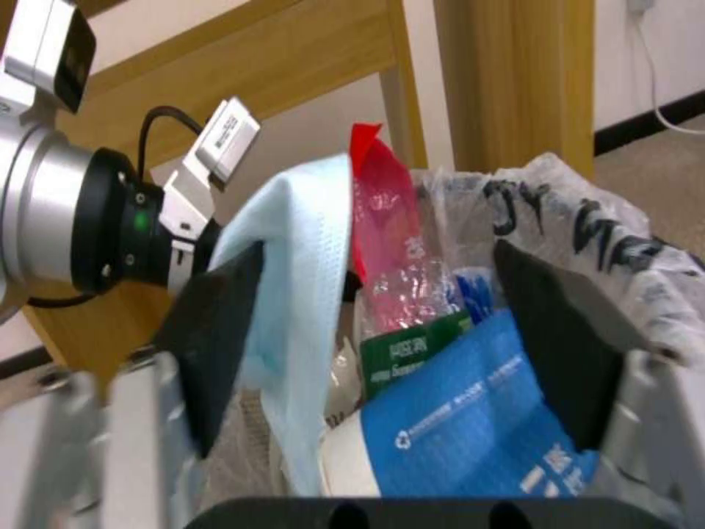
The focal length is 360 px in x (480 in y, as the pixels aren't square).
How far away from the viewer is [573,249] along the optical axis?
204mm

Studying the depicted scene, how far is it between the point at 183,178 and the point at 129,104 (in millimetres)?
198

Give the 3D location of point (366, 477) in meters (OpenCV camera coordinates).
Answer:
(0.006, 0.073, 0.162)

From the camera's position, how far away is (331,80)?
374 millimetres

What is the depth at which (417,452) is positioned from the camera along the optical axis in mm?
158

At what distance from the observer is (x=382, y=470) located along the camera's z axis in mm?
160

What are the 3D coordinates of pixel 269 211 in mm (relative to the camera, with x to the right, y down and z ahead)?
(-34, -15, 143)

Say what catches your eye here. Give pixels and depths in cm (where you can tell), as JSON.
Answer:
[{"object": "red plastic bag", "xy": [382, 221], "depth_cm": 27.5}, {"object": "blue mask", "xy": [301, 294]}, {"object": "blue-white carton", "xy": [471, 433], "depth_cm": 15.6}]

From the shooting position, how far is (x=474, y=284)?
0.253m

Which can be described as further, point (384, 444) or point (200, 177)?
point (200, 177)

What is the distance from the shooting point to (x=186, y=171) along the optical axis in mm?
236

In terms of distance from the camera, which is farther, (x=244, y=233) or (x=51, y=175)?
(x=51, y=175)

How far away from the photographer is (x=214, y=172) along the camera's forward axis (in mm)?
245

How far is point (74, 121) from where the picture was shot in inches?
14.55

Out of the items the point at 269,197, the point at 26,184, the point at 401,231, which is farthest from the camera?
the point at 401,231

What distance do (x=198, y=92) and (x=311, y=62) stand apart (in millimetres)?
120

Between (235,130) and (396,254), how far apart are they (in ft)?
0.438

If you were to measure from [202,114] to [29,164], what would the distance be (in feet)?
0.632
